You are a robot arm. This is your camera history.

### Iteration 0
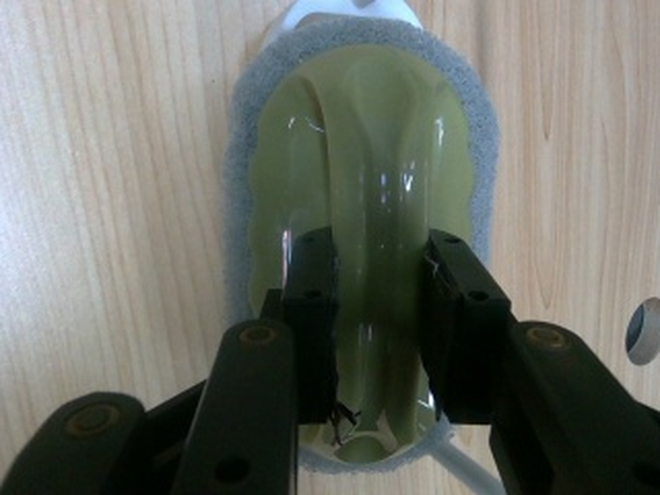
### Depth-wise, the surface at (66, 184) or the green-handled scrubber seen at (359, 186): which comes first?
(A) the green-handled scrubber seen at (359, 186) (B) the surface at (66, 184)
(A) the green-handled scrubber seen at (359, 186)

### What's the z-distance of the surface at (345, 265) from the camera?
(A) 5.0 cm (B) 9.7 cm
(B) 9.7 cm

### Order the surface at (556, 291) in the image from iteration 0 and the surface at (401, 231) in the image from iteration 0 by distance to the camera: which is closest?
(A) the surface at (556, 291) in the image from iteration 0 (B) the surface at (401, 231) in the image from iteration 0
(B) the surface at (401, 231) in the image from iteration 0

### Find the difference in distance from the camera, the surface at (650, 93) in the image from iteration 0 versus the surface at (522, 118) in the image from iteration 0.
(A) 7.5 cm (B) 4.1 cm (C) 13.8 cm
(B) 4.1 cm


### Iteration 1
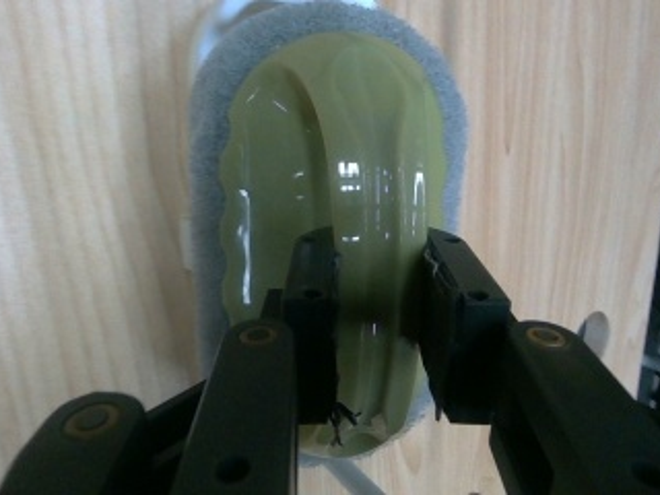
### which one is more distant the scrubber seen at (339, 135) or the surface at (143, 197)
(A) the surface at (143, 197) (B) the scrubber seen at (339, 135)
(A) the surface at (143, 197)

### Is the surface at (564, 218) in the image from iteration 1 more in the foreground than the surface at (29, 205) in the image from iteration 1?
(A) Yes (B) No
(B) No

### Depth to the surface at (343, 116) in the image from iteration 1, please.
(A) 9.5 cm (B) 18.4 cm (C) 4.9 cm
(A) 9.5 cm

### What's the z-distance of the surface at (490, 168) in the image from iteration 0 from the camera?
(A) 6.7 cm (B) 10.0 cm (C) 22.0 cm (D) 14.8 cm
(D) 14.8 cm

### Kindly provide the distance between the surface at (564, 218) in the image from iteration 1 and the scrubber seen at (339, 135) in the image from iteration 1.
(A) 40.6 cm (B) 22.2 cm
(B) 22.2 cm

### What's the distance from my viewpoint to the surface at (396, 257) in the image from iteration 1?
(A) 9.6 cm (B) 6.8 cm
(A) 9.6 cm

